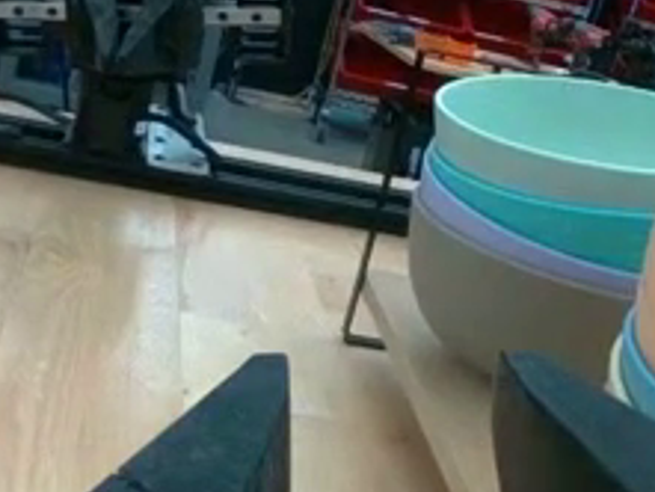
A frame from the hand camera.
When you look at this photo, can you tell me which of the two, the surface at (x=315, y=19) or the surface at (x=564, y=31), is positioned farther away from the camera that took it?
The surface at (x=315, y=19)

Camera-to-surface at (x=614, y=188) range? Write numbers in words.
Three hundred seventy-eight millimetres

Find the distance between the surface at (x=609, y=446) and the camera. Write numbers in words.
Eighty-one millimetres

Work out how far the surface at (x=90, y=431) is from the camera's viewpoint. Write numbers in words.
Four hundred twenty-three millimetres

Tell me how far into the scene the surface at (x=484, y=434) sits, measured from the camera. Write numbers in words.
Four hundred sixteen millimetres

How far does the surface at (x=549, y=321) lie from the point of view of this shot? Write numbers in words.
Four hundred seven millimetres

